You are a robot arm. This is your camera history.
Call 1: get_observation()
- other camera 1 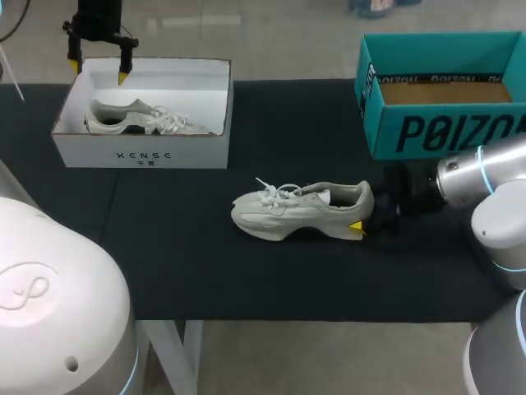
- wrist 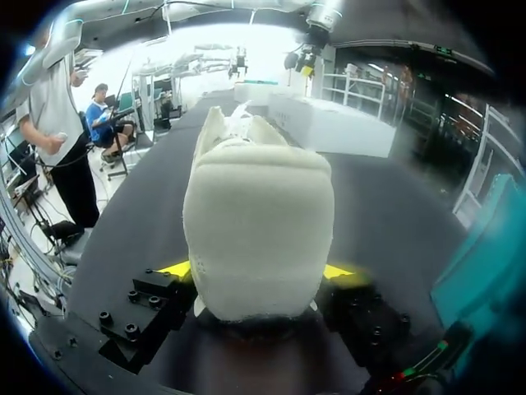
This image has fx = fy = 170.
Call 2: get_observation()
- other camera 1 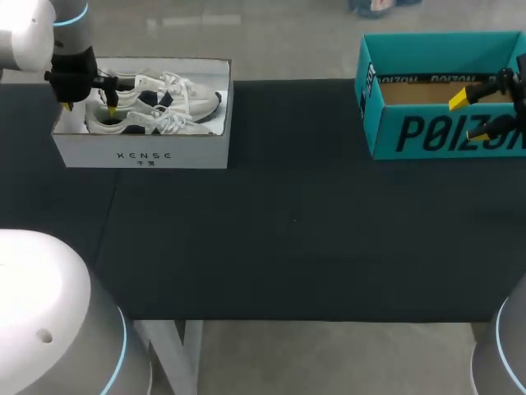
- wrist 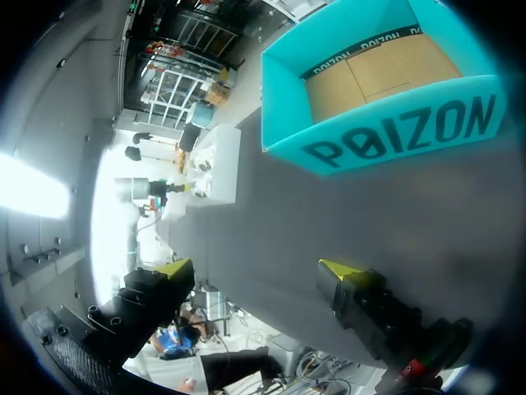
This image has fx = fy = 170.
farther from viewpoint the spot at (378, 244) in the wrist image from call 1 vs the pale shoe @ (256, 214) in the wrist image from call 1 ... The spot at (378, 244) in the wrist image from call 1.
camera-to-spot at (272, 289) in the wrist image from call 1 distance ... 2.9 inches.
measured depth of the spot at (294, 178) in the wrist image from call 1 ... 2.6 inches.
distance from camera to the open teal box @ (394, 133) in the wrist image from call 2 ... 5.8 inches.
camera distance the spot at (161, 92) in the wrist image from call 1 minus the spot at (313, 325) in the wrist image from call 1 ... 102.2 inches.
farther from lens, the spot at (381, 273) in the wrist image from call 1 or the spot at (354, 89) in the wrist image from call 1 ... The spot at (354, 89) in the wrist image from call 1.
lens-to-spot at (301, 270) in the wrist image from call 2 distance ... 13.8 inches.
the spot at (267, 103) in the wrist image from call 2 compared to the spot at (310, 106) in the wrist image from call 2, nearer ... The spot at (267, 103) in the wrist image from call 2.
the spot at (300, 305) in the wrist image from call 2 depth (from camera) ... 13.0 inches.
